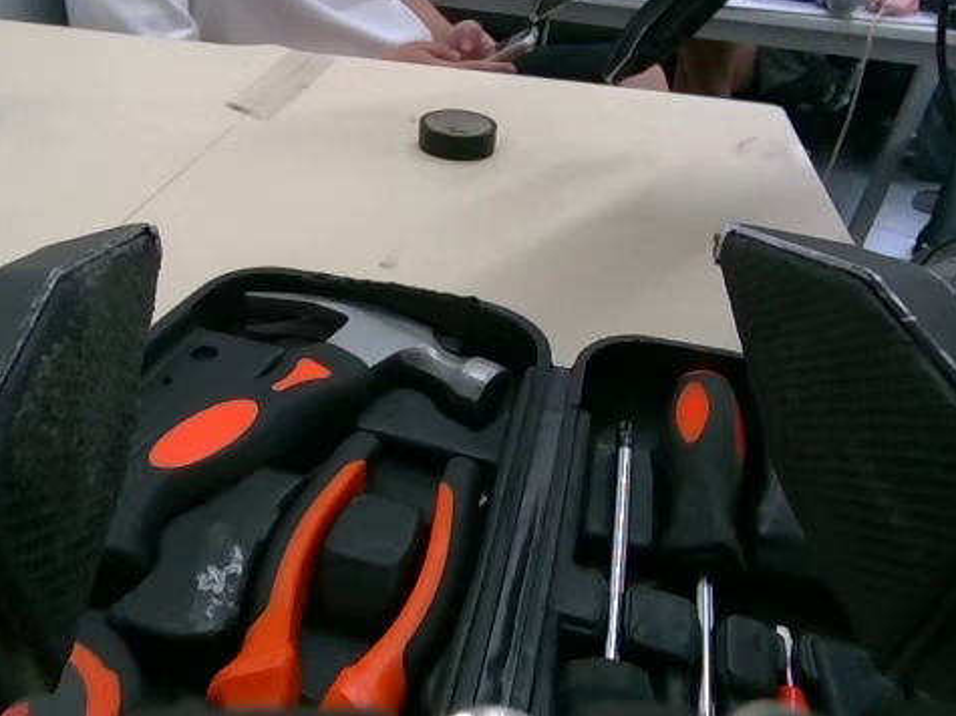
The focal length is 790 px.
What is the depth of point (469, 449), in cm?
24.0
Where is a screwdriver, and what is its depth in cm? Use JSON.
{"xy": [705, 453], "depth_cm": 23.3}
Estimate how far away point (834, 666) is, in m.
0.182
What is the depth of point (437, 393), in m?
0.260
